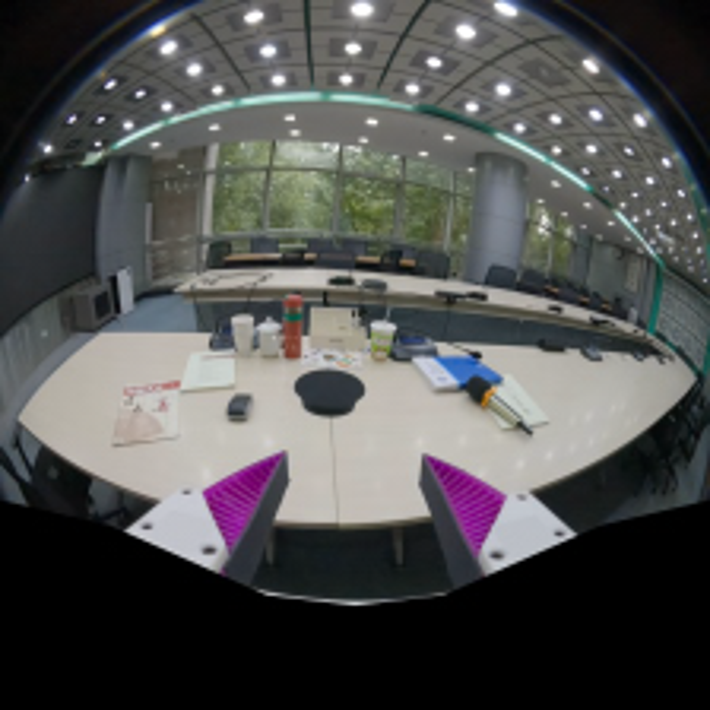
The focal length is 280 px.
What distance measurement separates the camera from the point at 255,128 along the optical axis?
10.263 ft

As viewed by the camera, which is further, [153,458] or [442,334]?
[442,334]

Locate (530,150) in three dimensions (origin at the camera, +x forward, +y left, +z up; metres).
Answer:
(2.696, -2.761, 3.205)

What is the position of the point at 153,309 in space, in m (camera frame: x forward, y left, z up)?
(3.616, 3.316, 0.742)

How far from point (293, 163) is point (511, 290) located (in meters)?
4.531

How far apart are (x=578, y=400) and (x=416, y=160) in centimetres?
559.1

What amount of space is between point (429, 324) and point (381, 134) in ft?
11.634

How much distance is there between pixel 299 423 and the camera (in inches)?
26.29

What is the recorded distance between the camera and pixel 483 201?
373.3 centimetres

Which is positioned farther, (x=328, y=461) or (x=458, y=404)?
(x=458, y=404)

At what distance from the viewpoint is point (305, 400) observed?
743 millimetres

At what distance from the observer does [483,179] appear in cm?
359.6

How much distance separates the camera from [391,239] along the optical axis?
543.1 centimetres

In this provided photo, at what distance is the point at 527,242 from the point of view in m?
5.673

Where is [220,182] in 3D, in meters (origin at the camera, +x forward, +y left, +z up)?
(4.213, 2.683, 3.411)

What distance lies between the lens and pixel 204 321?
7.279 ft

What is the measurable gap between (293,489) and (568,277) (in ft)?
30.389

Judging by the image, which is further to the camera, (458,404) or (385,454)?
(458,404)

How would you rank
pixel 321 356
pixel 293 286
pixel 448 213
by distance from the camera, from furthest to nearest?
1. pixel 448 213
2. pixel 293 286
3. pixel 321 356

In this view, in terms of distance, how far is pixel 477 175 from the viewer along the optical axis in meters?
3.725

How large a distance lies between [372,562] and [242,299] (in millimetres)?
1965

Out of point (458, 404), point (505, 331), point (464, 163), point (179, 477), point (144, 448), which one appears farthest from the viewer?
point (464, 163)

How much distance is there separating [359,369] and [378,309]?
1433 mm
